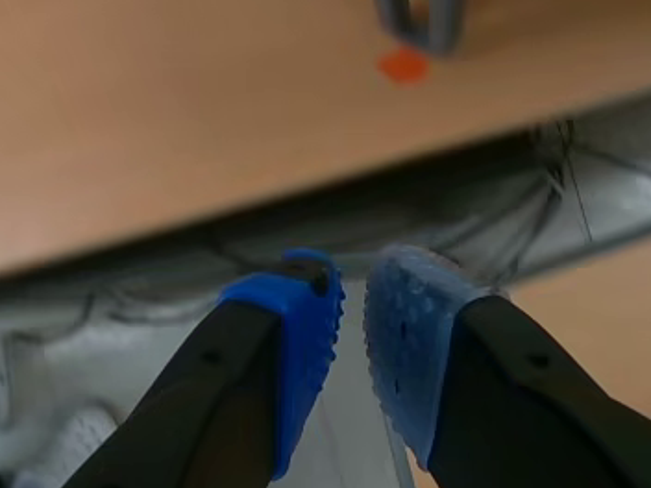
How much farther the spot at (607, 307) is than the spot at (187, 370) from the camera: 11 inches.
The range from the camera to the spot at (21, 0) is 16 inches.
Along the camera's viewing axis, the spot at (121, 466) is 3 inches out.
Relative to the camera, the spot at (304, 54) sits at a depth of 16 inches.
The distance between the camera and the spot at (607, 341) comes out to 15 inches.
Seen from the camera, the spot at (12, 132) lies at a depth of 16 inches.
